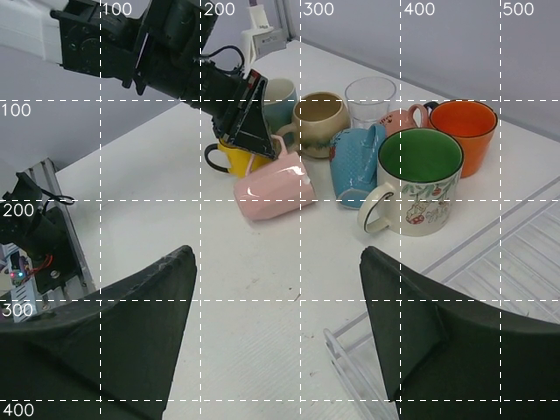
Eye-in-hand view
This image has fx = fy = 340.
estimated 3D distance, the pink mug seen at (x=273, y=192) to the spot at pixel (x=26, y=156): 66.9 cm
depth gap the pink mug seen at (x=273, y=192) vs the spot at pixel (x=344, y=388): 13.1 cm
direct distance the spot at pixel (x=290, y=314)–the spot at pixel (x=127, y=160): 52.1 cm
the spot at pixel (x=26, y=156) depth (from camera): 79.8 cm
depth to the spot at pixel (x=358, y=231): 50.0 cm
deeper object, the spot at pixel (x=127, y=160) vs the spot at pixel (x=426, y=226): the spot at pixel (x=127, y=160)
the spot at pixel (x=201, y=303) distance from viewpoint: 47.7 cm
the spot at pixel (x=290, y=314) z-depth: 44.0 cm
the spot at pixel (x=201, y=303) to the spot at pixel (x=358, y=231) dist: 24.7 cm
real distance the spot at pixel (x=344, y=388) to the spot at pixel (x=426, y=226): 23.0 cm
